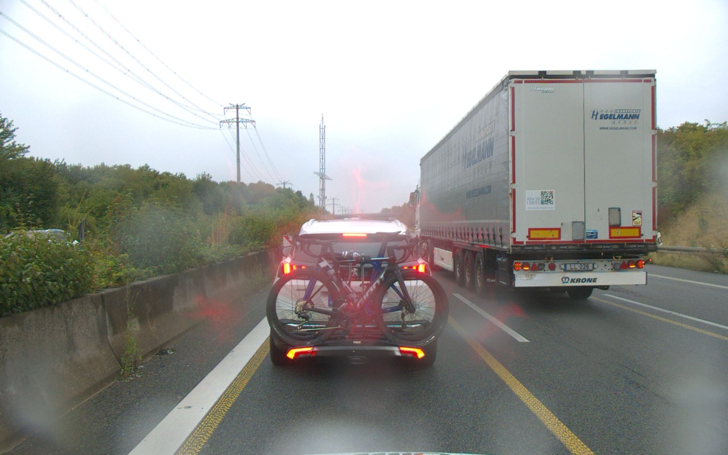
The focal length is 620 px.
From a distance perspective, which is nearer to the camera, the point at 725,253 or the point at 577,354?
the point at 577,354

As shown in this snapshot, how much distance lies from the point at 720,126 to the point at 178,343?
135ft

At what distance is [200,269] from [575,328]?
5.99 meters

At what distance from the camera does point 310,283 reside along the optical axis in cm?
612

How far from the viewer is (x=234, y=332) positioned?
29.2ft

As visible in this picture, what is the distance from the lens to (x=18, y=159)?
131 feet

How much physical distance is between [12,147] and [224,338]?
37831 millimetres

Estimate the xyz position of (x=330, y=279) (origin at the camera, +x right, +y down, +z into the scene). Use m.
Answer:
(-0.30, 0.45, 5.59)

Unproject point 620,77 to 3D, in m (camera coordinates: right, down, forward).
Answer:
(4.29, -2.38, 10.24)

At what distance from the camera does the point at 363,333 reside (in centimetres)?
569

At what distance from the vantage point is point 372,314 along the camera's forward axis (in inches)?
225

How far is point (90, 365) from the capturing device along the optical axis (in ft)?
18.5

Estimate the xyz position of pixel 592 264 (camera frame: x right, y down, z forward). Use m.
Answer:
(3.92, 0.60, 10.55)

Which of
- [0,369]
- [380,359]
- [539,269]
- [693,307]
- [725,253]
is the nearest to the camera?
[0,369]

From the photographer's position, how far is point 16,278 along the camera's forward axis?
4.53m

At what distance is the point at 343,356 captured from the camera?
538cm

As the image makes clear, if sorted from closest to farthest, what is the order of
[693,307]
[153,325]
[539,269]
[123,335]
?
[123,335] < [153,325] < [539,269] < [693,307]

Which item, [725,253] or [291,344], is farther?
[725,253]

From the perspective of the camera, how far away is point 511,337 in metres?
8.41

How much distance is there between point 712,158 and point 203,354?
1456 inches

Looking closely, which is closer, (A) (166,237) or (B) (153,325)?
(B) (153,325)

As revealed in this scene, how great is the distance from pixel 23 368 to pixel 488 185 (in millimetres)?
9450

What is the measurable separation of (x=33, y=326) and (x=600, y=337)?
6.97 metres
